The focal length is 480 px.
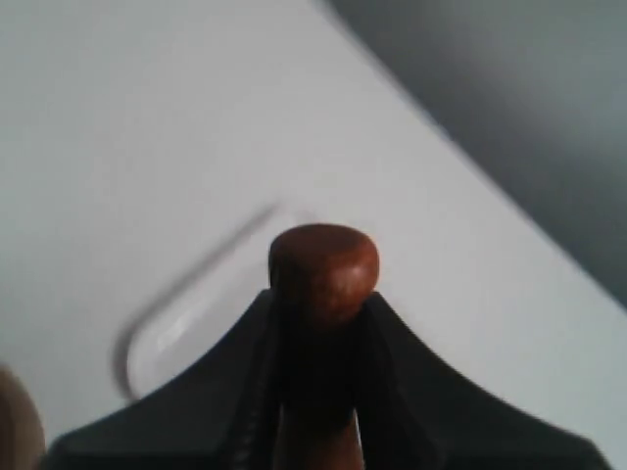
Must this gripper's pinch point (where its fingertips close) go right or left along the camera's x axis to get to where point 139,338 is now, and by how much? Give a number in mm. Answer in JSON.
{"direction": "left", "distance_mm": 129}

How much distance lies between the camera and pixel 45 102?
1.347 ft

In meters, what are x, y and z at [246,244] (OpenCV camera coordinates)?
(-0.058, 0.025, 0.423)

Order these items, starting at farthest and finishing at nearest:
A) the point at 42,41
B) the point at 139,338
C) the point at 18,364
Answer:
the point at 42,41 → the point at 139,338 → the point at 18,364

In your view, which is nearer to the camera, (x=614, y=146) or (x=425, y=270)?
(x=425, y=270)

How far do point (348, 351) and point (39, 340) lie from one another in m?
0.319

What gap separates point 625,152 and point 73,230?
565 mm

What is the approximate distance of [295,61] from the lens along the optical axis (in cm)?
54.4

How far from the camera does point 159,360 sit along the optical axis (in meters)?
0.355

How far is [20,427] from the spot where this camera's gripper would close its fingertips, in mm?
184

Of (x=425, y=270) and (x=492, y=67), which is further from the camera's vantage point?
(x=492, y=67)

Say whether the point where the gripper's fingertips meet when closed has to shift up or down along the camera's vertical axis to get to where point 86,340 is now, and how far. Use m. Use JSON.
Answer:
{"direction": "down", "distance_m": 0.054}

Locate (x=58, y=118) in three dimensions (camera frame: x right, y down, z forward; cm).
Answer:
(-21.3, -8.1, 40.9)

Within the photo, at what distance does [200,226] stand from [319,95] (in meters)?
0.214

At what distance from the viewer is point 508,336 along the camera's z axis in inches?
19.00

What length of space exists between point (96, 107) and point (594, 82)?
0.502m

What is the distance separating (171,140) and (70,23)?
0.480ft

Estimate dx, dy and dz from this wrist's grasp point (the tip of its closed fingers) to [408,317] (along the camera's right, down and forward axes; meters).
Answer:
(0.087, 0.061, 0.329)

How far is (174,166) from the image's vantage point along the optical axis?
431 mm

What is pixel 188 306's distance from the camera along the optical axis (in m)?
0.379

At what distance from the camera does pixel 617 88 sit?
512 mm

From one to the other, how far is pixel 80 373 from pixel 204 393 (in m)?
0.310

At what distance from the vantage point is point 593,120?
1.785ft

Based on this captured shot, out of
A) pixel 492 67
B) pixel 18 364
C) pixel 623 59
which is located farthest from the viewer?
pixel 492 67

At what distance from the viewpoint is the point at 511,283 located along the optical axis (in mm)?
517

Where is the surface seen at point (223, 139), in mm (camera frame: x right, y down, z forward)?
(-85, -73, 463)

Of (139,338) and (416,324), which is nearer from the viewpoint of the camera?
(139,338)
